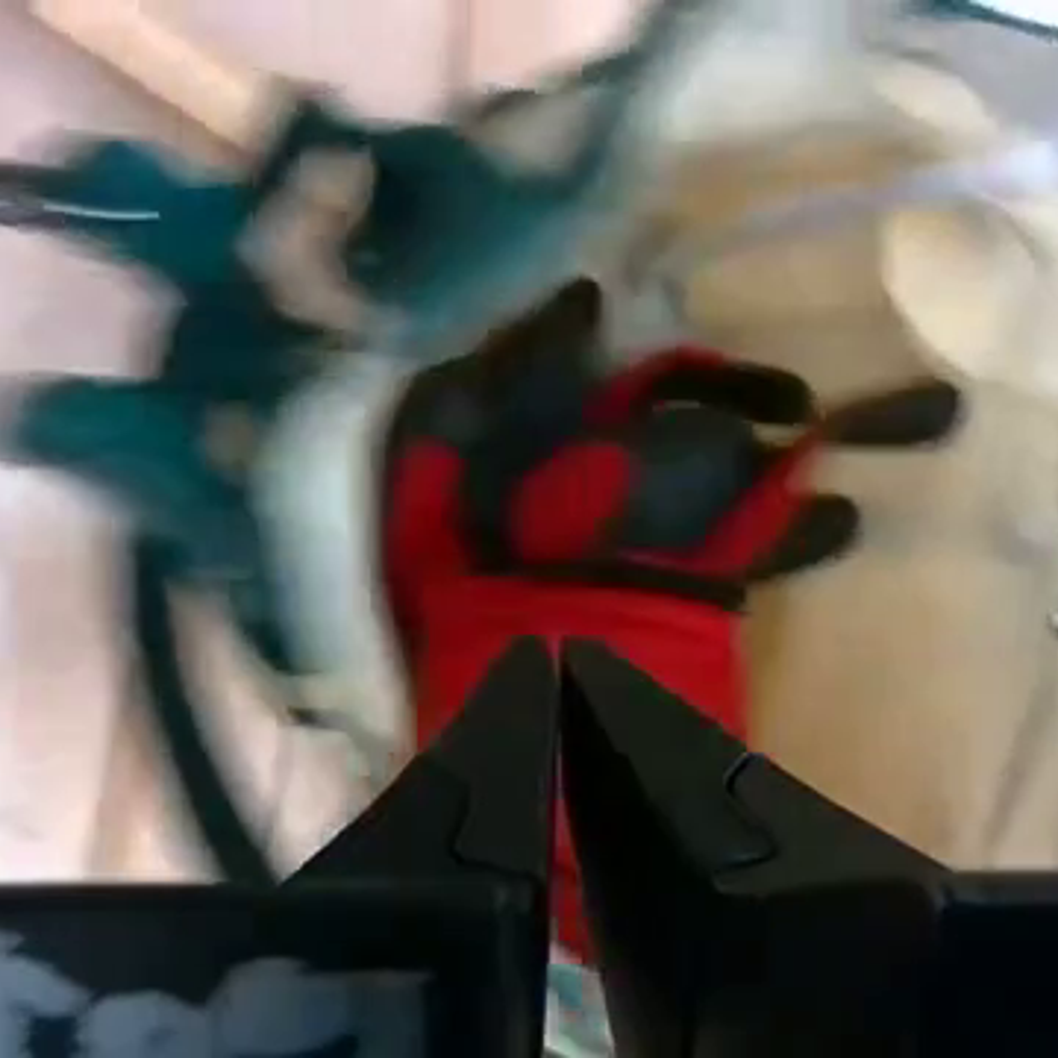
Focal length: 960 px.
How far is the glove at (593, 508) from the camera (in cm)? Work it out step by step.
True size: about 9.8 cm
Edge pixels: (382, 513), (849, 504)
Size in the image = sqrt((849 - 382)^2 + (513 - 504)^2) = 467 px
Distance from the camera = focal length * true size / size in the image = 960 * 9.8 / 467 = 20.1 cm
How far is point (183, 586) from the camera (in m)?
0.245
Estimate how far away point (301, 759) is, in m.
0.255
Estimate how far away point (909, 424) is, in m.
0.197
